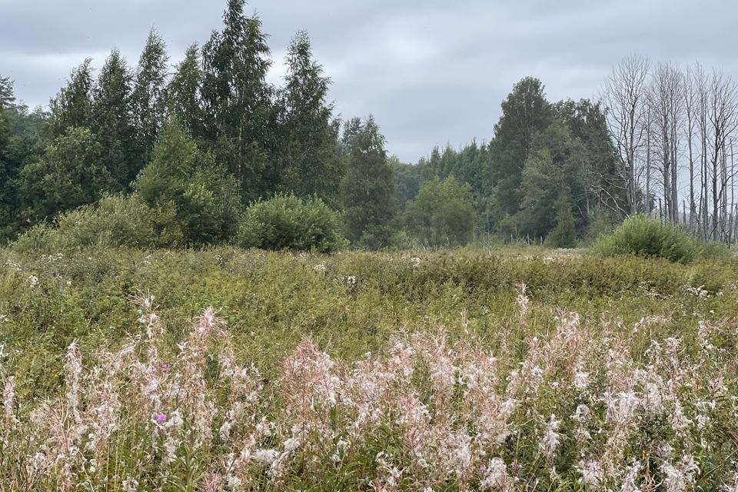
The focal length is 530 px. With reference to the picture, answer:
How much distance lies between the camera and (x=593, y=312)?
7598mm

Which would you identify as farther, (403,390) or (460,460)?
(403,390)

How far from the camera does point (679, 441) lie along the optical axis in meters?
2.87

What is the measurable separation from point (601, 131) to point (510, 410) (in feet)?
167

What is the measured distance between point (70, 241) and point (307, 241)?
6.57m

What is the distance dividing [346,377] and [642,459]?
1.61 metres

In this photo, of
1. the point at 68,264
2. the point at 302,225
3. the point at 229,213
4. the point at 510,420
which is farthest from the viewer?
the point at 229,213

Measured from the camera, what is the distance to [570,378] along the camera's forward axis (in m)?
3.52

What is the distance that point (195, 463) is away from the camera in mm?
2551

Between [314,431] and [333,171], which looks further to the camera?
[333,171]

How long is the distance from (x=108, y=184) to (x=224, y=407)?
90.4 feet

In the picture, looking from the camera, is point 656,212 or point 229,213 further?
point 656,212

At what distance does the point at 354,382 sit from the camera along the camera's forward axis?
3047 mm

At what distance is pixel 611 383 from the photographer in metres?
3.12

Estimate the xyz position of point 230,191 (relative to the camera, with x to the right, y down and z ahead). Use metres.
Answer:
(-5.93, -2.32, 22.78)

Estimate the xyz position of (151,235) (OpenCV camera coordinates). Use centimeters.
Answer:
(-645, -31, 1583)

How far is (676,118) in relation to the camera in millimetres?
32344

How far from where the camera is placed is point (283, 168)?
29.5 m

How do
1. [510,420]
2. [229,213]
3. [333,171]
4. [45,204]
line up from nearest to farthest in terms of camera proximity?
[510,420], [229,213], [45,204], [333,171]

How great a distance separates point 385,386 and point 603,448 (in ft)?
3.91

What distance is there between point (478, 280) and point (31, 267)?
7958 mm

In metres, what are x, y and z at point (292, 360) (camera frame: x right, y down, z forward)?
(-0.43, 0.65, 3.00)

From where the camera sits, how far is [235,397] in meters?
3.01
